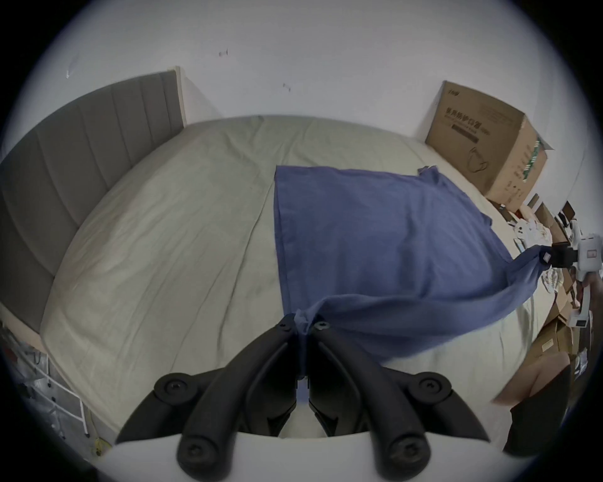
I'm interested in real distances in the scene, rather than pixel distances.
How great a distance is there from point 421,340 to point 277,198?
304 mm

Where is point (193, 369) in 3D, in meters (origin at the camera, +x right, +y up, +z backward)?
(-0.111, -0.132, -0.130)

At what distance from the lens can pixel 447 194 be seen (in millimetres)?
423

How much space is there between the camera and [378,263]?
0.776ft

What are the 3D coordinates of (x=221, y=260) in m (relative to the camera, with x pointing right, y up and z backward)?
(-0.105, -0.025, -0.219)

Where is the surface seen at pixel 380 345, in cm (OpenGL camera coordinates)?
(8.2, -10.9, -15.6)

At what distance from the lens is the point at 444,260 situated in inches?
9.84

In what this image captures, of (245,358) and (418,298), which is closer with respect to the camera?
(245,358)

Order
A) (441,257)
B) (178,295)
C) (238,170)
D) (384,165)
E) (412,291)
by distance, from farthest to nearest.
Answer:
(384,165), (238,170), (441,257), (412,291), (178,295)

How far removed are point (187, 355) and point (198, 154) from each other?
522mm

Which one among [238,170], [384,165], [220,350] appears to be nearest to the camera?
[220,350]

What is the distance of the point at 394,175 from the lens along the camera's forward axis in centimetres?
42.9

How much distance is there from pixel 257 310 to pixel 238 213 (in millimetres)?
163

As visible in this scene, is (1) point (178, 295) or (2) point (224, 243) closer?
(1) point (178, 295)

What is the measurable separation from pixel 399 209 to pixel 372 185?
89 mm

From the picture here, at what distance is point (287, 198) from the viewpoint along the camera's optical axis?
0.311 metres

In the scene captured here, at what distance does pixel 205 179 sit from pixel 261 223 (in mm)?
201

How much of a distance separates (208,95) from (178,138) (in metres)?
0.358

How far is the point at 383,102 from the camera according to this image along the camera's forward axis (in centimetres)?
74.9

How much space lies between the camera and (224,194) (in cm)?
31.0

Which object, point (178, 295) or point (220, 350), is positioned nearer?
point (220, 350)

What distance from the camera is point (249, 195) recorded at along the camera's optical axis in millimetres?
312

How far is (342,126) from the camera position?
73.0 cm
